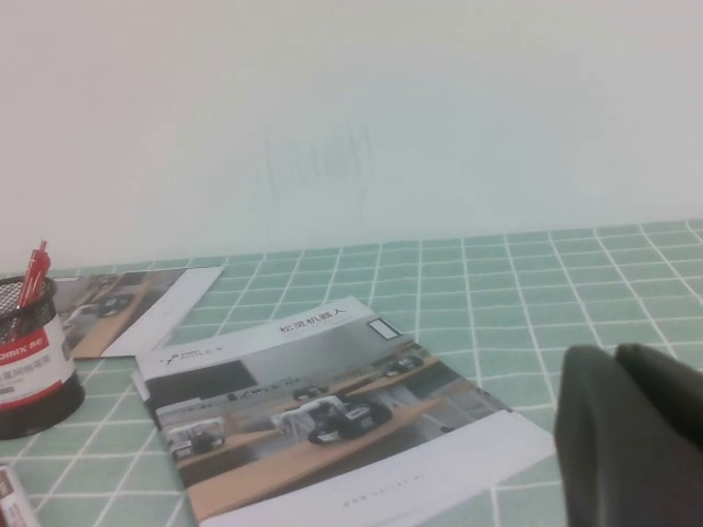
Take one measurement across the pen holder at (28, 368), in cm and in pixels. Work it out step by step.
Actual size ~ 11.2 cm
Opposite edges: (42, 286), (42, 429)
Size in pixels = 429 - 286 = 143 px
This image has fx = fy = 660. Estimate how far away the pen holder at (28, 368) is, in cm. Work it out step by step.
Depth = focal length * actual size / size in pixels = 660 * 11.2 / 143 = 51.7 cm
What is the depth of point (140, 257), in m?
0.868
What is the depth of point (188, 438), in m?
0.464
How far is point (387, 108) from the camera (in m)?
0.750
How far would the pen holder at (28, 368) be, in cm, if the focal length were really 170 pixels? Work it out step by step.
Depth = focal length * actual size / size in pixels = 170 * 11.2 / 143 = 13.3 cm
